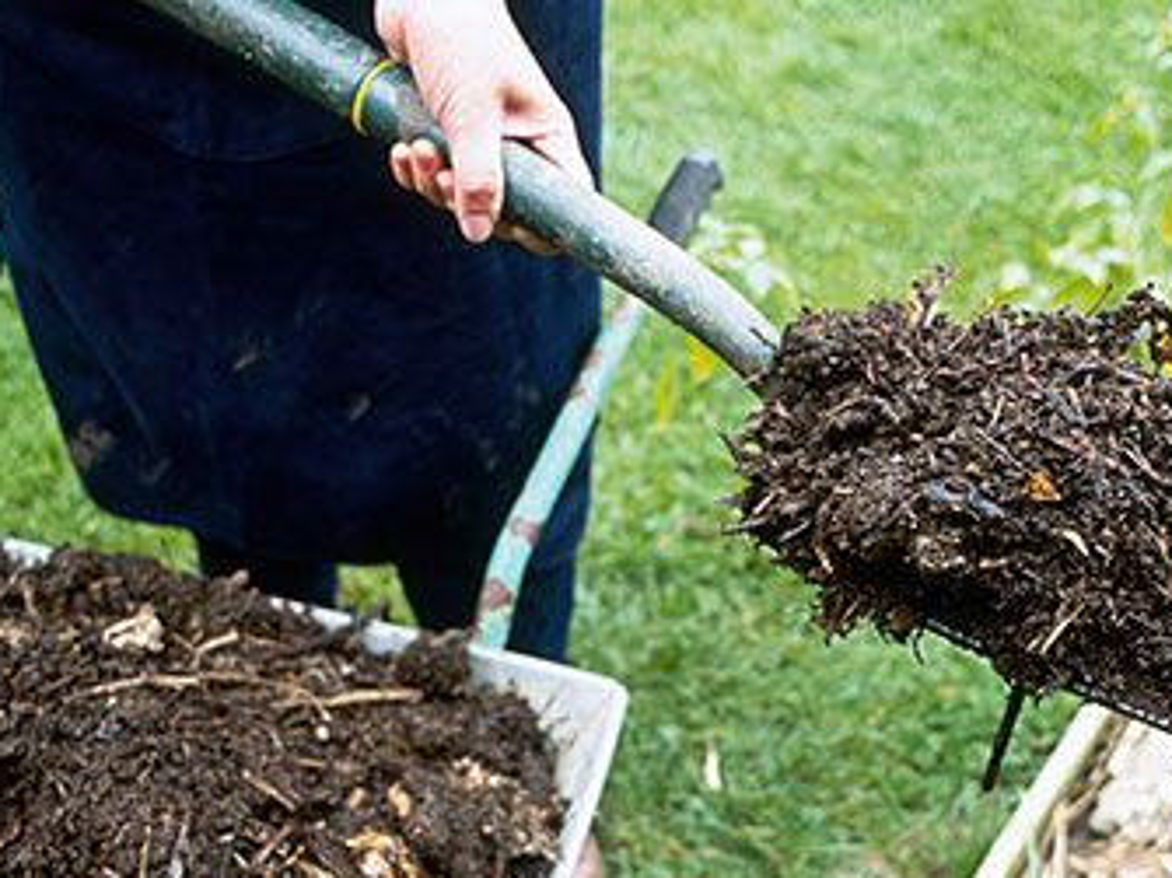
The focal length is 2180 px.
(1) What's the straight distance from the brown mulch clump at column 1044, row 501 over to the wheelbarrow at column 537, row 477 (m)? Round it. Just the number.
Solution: 0.5
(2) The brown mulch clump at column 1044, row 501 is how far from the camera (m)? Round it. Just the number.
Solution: 1.2
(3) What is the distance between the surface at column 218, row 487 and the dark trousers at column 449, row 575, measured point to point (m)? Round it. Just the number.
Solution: 0.2
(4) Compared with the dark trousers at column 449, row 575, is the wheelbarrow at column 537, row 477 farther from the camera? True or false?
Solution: False.
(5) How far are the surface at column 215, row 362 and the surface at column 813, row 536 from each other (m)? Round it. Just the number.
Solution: 0.6
